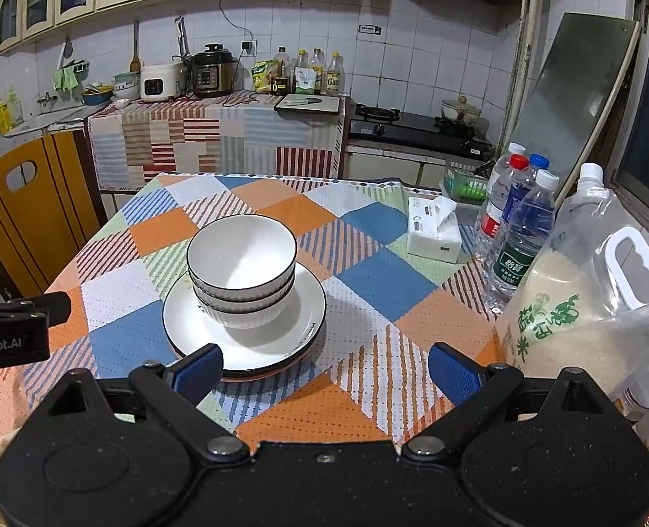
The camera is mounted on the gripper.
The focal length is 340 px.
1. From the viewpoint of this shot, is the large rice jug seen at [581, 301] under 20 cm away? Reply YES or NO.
NO
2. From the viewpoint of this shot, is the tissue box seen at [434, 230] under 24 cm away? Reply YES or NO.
NO
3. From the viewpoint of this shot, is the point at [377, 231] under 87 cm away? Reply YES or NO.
YES
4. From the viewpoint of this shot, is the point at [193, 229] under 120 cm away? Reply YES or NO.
YES
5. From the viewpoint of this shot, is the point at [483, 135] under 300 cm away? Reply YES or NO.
YES
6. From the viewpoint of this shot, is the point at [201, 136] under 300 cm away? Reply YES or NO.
YES
